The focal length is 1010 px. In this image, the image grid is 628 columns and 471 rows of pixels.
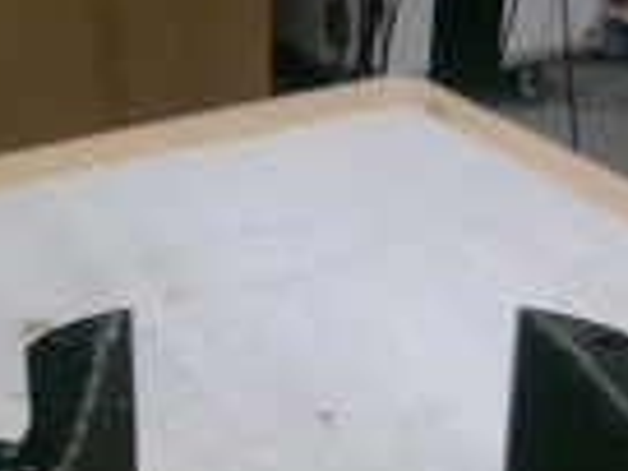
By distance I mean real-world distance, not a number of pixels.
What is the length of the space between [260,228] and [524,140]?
0.800 feet

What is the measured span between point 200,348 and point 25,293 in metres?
0.11

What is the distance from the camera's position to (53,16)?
6.273ft

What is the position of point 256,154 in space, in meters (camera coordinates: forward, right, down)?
(0.682, -0.040, -0.053)

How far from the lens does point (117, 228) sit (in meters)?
0.58

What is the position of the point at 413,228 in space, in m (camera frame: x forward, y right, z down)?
(0.588, 0.055, -0.003)

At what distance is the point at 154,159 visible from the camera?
26.63 inches

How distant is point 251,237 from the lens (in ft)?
1.88

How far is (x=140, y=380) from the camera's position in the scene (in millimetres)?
450

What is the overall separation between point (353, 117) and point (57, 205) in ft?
0.77

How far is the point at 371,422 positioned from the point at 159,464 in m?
0.09

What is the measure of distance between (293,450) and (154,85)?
1716mm

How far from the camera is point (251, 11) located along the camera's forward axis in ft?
6.87

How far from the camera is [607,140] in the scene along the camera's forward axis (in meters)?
2.45

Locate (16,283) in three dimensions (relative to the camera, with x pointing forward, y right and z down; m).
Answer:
(0.526, -0.160, 0.026)

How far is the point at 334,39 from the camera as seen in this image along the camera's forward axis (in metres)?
2.35

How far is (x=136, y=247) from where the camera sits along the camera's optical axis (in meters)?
0.56

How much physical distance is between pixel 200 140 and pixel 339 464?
36.5 centimetres
